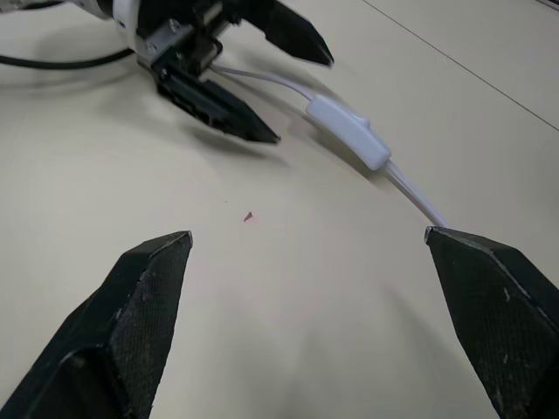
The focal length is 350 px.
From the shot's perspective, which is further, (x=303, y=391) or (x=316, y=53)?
(x=316, y=53)

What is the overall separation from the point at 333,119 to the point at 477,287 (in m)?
0.16

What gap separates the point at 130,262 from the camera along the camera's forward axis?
0.07 metres

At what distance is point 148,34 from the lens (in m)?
0.20

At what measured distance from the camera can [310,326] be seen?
16.1cm

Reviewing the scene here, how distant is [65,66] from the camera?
0.839ft

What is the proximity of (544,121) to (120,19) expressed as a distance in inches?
11.89

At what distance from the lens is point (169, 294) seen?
0.278ft

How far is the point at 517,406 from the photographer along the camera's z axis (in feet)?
0.21

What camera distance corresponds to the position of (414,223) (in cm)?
20.1

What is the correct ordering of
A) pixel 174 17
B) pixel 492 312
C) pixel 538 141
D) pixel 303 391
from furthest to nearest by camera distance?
pixel 538 141
pixel 174 17
pixel 303 391
pixel 492 312

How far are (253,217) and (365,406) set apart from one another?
4.26 inches

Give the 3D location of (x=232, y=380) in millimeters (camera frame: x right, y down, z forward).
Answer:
(-17, 71, 141)

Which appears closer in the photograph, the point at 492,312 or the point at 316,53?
the point at 492,312

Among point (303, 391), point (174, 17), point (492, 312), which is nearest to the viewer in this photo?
point (492, 312)

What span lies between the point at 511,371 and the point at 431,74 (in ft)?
0.90

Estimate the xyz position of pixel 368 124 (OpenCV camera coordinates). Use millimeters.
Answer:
(58, -53, 213)

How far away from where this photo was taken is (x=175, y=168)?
0.22m

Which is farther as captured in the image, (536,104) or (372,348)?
(536,104)

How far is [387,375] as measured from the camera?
14.7 cm

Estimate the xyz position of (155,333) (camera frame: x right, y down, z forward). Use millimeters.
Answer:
(-26, 27, 74)

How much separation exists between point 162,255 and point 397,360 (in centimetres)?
11.9

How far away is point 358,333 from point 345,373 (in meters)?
0.02
